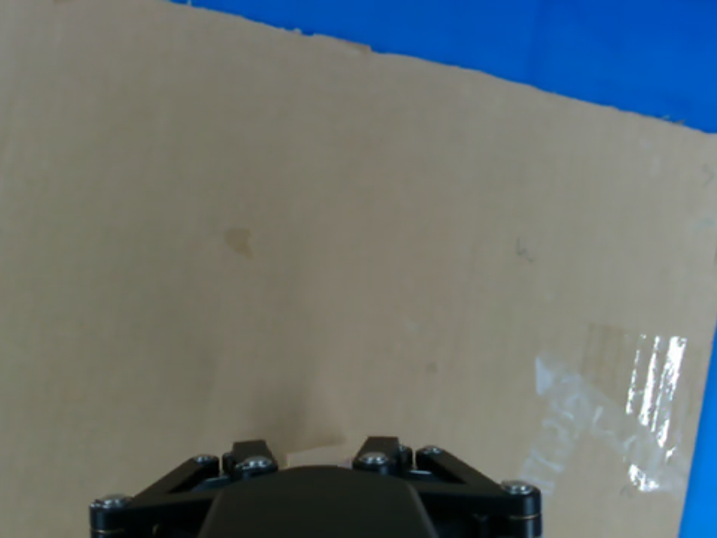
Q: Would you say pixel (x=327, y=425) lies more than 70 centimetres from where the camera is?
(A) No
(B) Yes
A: A
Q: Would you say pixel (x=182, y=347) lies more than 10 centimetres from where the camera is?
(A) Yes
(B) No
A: A
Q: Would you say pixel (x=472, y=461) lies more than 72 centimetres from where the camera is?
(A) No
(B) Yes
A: A
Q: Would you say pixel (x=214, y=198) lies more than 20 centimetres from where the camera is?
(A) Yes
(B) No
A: A
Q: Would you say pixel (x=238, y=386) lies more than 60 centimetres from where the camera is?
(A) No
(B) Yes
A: A
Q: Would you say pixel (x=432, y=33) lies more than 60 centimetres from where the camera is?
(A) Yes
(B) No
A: B
